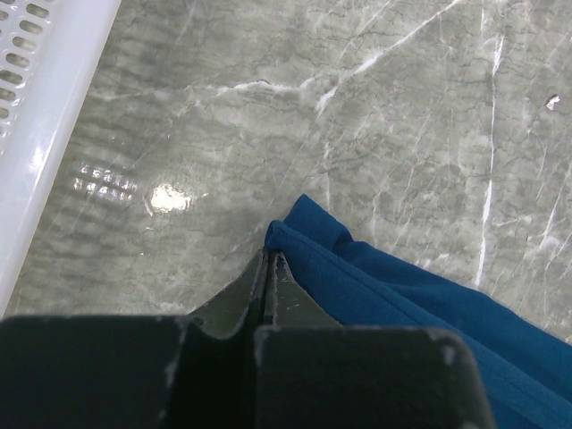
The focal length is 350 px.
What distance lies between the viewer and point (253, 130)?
216mm

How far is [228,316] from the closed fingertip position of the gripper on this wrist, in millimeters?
70

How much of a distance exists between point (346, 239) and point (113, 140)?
0.151 m

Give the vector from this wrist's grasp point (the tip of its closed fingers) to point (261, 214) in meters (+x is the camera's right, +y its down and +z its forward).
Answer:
(-0.008, -0.019, 0.067)

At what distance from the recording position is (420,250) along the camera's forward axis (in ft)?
0.798

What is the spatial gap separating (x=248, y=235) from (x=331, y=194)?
0.195 feet

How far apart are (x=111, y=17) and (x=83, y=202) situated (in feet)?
0.396

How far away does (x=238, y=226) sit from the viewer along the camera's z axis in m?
0.213

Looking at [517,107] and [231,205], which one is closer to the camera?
[231,205]

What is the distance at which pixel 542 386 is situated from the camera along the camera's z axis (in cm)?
25.3

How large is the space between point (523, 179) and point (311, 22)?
19.6cm

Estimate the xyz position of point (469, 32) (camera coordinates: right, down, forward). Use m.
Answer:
(0.136, -0.135, 0.254)

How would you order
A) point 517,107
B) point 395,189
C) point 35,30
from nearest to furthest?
point 35,30 → point 395,189 → point 517,107

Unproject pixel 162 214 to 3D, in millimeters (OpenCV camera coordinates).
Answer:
(-71, -2, 203)

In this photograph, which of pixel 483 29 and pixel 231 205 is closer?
pixel 231 205

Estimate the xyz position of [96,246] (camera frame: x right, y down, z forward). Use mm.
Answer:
(-105, 16, 194)

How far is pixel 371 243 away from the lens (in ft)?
0.769

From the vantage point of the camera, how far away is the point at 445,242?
248 millimetres

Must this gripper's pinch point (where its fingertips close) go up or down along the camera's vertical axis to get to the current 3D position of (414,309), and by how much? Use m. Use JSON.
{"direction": "down", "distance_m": 0.046}

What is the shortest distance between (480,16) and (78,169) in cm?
29.4

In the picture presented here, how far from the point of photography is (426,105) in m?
0.245

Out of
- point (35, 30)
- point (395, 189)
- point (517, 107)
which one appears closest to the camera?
point (35, 30)

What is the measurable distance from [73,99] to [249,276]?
0.072 metres

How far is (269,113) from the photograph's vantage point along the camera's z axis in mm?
218

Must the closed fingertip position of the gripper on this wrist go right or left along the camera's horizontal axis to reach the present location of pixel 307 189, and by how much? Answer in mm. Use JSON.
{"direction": "right", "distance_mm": 21}

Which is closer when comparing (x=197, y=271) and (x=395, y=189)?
(x=197, y=271)

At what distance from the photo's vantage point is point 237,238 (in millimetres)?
213
